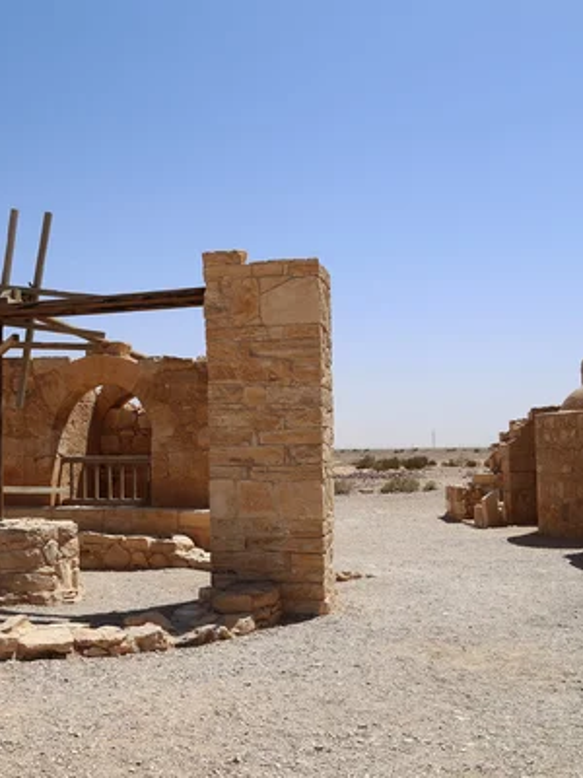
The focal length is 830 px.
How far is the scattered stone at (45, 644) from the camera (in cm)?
569.9
